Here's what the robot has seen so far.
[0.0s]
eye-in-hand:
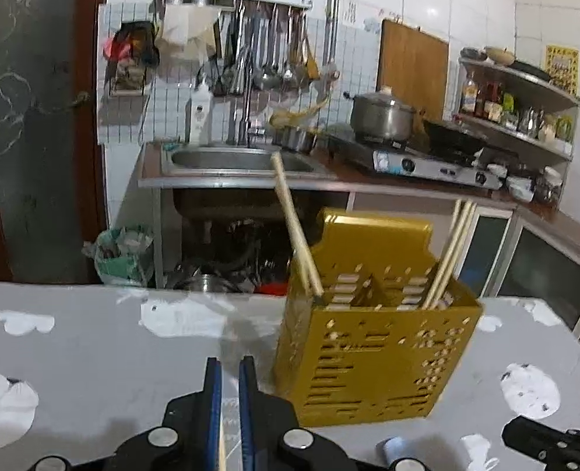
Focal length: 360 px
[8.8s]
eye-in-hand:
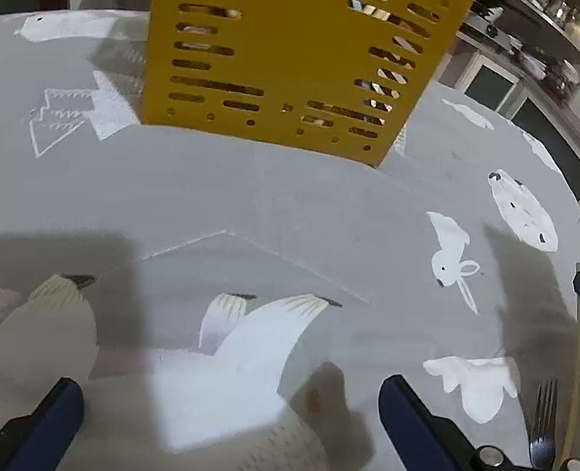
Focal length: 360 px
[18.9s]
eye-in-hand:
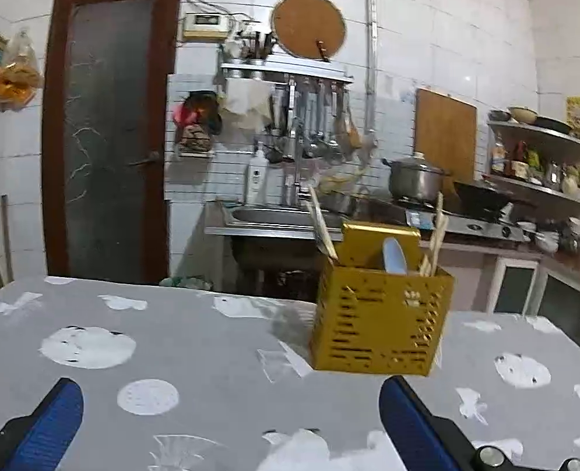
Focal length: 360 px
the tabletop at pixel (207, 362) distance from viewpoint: 38.4 cm.
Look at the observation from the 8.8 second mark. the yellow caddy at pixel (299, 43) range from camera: 16.1 cm.
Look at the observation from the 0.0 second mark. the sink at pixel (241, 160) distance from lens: 116.2 cm.
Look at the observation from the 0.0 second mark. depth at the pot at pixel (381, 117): 124.2 cm.
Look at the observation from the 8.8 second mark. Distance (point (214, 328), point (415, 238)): 12.8 cm.
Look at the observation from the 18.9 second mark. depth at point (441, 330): 40.2 cm.
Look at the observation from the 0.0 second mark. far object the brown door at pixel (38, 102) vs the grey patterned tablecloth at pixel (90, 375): The brown door.
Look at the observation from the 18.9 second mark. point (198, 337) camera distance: 43.8 cm.
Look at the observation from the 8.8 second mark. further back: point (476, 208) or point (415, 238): Point (476, 208).
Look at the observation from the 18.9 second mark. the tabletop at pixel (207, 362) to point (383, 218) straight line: 123.0 cm.
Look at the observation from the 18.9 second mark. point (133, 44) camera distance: 140.7 cm.
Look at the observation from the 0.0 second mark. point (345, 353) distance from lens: 24.7 cm.
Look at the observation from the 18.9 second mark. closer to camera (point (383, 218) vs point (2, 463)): Point (2, 463).
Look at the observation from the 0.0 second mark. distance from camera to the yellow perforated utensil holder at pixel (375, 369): 26.1 cm.
